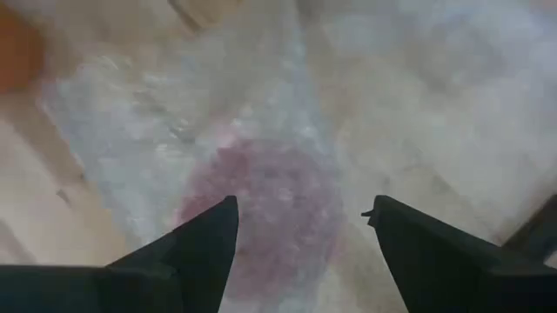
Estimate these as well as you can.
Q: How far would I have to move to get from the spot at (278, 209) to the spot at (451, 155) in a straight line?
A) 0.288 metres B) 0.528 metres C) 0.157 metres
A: C) 0.157 metres
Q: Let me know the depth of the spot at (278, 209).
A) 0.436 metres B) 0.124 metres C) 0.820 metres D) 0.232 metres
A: D) 0.232 metres
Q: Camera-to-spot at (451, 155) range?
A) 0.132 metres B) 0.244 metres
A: B) 0.244 metres
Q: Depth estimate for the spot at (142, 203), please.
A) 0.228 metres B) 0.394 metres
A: A) 0.228 metres
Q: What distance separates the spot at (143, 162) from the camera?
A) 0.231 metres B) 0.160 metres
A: A) 0.231 metres
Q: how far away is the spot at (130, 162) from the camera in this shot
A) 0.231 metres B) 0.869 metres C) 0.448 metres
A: A) 0.231 metres
